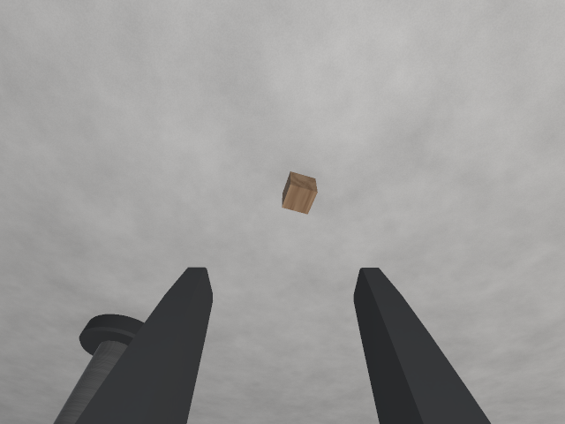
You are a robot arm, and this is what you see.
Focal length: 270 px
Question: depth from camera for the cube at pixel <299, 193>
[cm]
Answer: Approximately 19.4 centimeters

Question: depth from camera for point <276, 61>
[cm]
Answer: Approximately 16.4 centimeters

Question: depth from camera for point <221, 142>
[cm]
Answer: Approximately 19.5 centimeters

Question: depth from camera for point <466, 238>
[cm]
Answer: Approximately 24.2 centimeters

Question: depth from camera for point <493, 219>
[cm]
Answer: Approximately 22.9 centimeters

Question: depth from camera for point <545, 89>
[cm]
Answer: Approximately 16.9 centimeters

